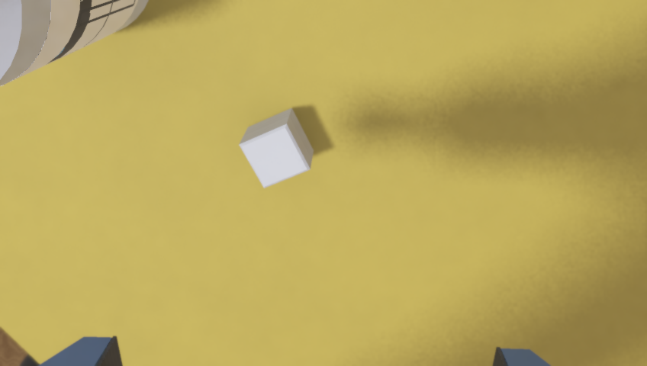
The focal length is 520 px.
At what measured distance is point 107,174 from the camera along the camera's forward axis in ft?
0.88

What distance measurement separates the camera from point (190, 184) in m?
0.27

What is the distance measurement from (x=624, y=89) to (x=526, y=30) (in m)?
0.06

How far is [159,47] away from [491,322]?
23.2 cm

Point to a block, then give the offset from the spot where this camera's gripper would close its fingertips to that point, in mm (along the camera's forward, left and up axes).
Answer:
(277, 148), offset (99, 16, 59)

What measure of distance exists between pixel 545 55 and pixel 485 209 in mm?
81

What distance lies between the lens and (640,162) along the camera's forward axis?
0.25 m

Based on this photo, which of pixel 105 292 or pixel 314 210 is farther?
pixel 105 292

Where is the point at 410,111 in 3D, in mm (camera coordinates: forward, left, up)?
(244, -41, 34)

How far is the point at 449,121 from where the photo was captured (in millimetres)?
246

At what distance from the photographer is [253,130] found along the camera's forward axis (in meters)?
0.24

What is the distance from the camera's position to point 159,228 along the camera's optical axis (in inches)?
11.06

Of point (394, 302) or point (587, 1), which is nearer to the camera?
point (587, 1)

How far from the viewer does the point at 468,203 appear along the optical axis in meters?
0.27

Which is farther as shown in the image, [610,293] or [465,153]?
[610,293]

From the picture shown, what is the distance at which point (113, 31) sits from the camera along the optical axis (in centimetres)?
21.5

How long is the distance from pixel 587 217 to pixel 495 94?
85 mm

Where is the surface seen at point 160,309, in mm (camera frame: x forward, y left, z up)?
(307, 97, -75)
